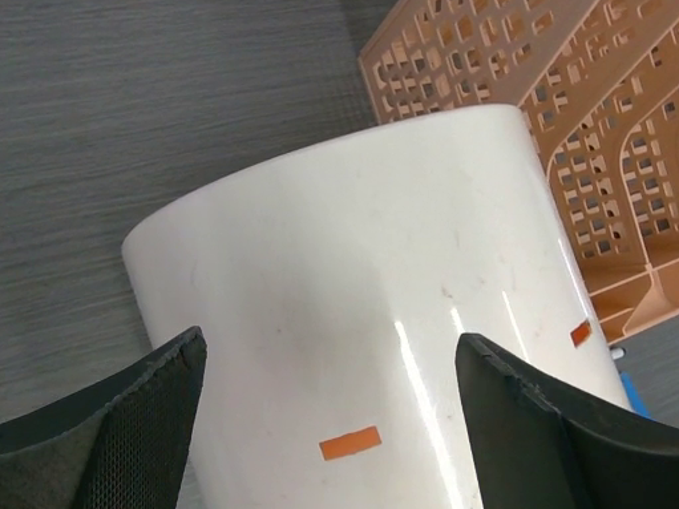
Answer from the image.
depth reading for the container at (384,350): 7 inches
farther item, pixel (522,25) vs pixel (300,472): pixel (522,25)
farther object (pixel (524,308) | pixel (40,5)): pixel (40,5)
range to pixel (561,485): 3 inches
